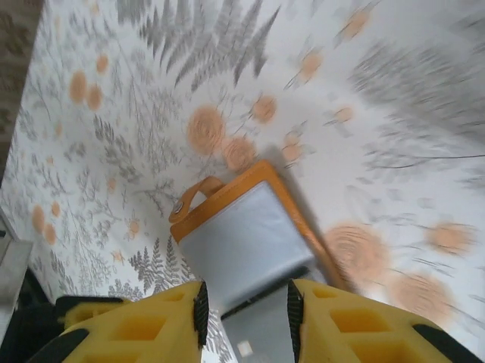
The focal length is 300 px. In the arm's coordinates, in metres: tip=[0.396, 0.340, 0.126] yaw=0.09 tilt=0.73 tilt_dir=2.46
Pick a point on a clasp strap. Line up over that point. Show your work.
Clasp strap: at (186, 198)
Where the gripper would land: (342, 242)
Offset right in the picture ~ -0.122 m
Offset up in the picture ~ 0.030 m
Picture right, in the arm's axes = (cos(yaw), sin(yaw)) = (cos(0.09), sin(0.09)) = (0.996, 0.090)
Picture up, in the arm's axes = (-sin(yaw), cos(yaw)) = (-0.090, 0.996)
Move = offset right * picture right + offset up * picture up = -0.122 * (0.996, 0.090) + 0.030 * (-0.090, 0.996) = (-0.124, 0.019) m
New position = tip + move = (0.396, 0.340) + (-0.124, 0.019) = (0.272, 0.359) m
Length of the move = sqrt((-0.124)**2 + 0.019**2) = 0.125 m
Lined up already (within 0.02 m)? 0.125 >= 0.02, so no
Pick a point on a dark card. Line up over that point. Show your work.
Dark card: at (265, 333)
Where the gripper would land: (342, 242)
Offset right in the picture ~ -0.050 m
Offset up in the picture ~ -0.062 m
Picture right, in the arm's axes = (cos(yaw), sin(yaw)) = (cos(0.09), sin(0.09)) = (0.996, 0.090)
Picture up, in the arm's axes = (-sin(yaw), cos(yaw)) = (-0.090, 0.996)
Move = offset right * picture right + offset up * picture up = -0.050 * (0.996, 0.090) + (-0.062) * (-0.090, 0.996) = (-0.044, -0.066) m
New position = tip + move = (0.396, 0.340) + (-0.044, -0.066) = (0.352, 0.274) m
Length of the move = sqrt((-0.044)**2 + (-0.066)**2) = 0.079 m
Lined up already (within 0.02 m)? 0.079 >= 0.02, so no
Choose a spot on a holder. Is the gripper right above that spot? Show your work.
Holder: at (242, 242)
Where the gripper would land: (342, 242)
Offset right in the picture ~ -0.067 m
Offset up in the picture ~ -0.002 m
Picture right, in the arm's axes = (cos(yaw), sin(yaw)) = (cos(0.09), sin(0.09)) = (0.996, 0.090)
Picture up, in the arm's axes = (-sin(yaw), cos(yaw)) = (-0.090, 0.996)
Move = offset right * picture right + offset up * picture up = -0.067 * (0.996, 0.090) + (-0.002) * (-0.090, 0.996) = (-0.067, -0.008) m
New position = tip + move = (0.396, 0.340) + (-0.067, -0.008) = (0.329, 0.332) m
Length of the move = sqrt((-0.067)**2 + (-0.008)**2) = 0.067 m
Lined up (within 0.02 m)? 0.067 >= 0.02, so no
